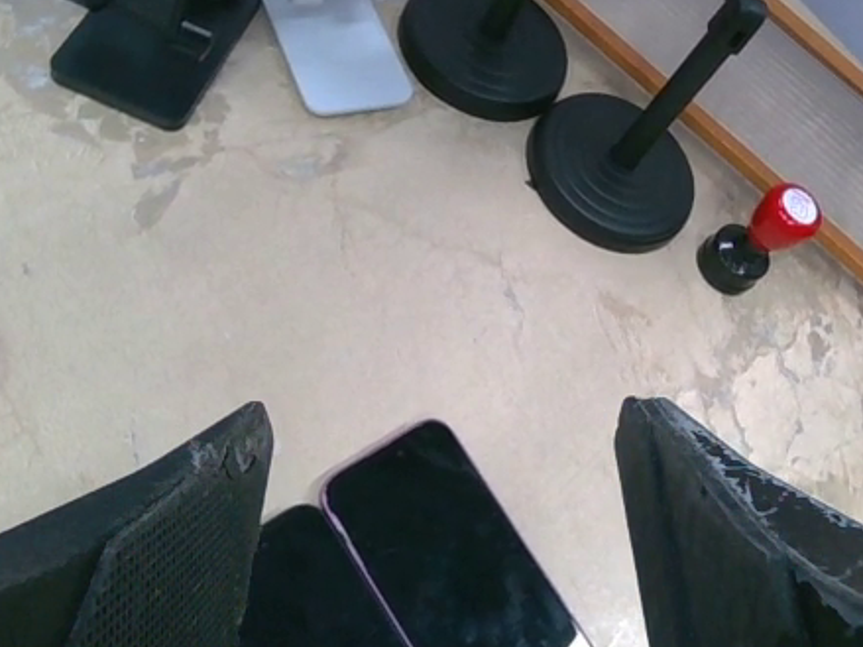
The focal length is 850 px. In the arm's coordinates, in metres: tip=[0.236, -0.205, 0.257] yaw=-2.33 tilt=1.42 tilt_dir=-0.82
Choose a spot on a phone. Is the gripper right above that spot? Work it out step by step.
Phone: at (490, 632)
Going straight down, the gripper lands at: (272, 645)
Offset right in the picture ≈ 0.091 m
Offset up in the picture ≈ 0.010 m
Picture right, in the arm's axes = (cos(yaw), sin(yaw)) = (cos(-2.33), sin(-2.33)) = (-0.688, -0.725)
Picture up, in the arm's axes = (-sin(yaw), cos(yaw)) = (0.725, -0.688)
Move = offset right × picture right + offset up × picture up = 0.091 × (-0.688, -0.725) + 0.010 × (0.725, -0.688) = (-0.055, -0.073) m
Goal = tip + move = (0.236, -0.205) + (-0.055, -0.073) = (0.181, -0.278) m
Length of the move = √((-0.055)² + (-0.073)²) = 0.091 m
Lined up (within 0.02 m)? 0.091 ≥ 0.02, so no
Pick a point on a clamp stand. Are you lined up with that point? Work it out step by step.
Clamp stand: at (612, 177)
Going straight down, the gripper lands at: (272, 645)
Offset right in the picture ≈ 0.159 m
Offset up in the picture ≈ 0.270 m
Picture right, in the arm's axes = (cos(yaw), sin(yaw)) = (cos(-2.33), sin(-2.33)) = (-0.688, -0.725)
Picture up, in the arm's axes = (-sin(yaw), cos(yaw)) = (0.725, -0.688)
Move = offset right × picture right + offset up × picture up = 0.159 × (-0.688, -0.725) + 0.270 × (0.725, -0.688) = (0.086, -0.301) m
Goal = tip + move = (0.236, -0.205) + (0.086, -0.301) = (0.322, -0.506) m
Length of the move = √(0.086² + (-0.301)²) = 0.313 m
Lined up (within 0.02 m)? 0.313 ≥ 0.02, so no
